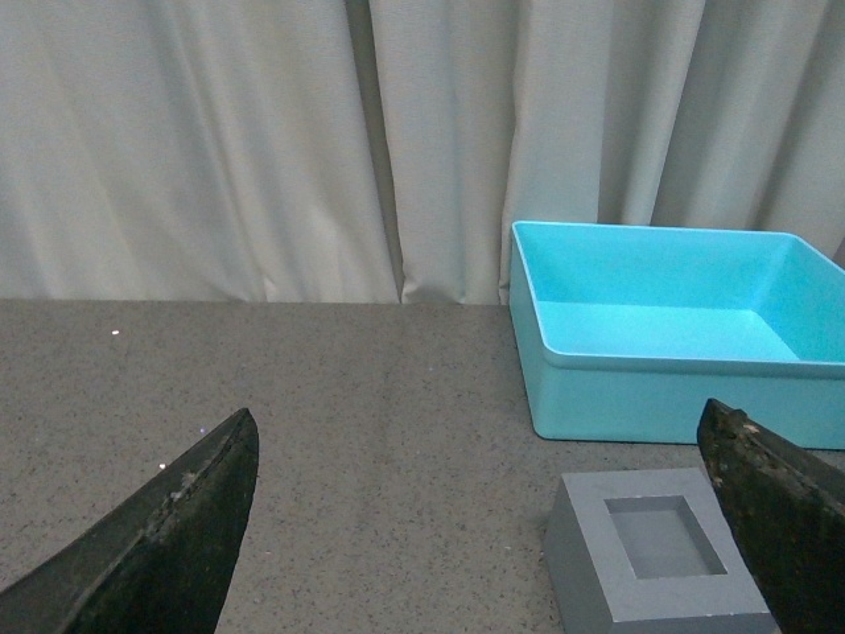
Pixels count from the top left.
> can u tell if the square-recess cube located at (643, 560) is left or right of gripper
right
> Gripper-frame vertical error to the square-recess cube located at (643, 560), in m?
0.193 down
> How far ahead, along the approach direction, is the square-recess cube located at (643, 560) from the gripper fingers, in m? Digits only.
0.107
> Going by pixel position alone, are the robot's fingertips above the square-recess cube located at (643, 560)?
yes
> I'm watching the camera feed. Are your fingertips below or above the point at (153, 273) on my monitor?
below
